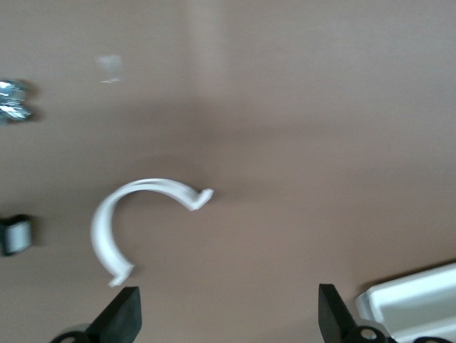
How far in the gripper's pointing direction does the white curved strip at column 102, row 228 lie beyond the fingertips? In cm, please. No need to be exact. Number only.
25
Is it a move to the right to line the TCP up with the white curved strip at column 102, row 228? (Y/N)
N.
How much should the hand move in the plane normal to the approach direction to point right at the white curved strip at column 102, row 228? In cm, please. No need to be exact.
left: 19, down: 3
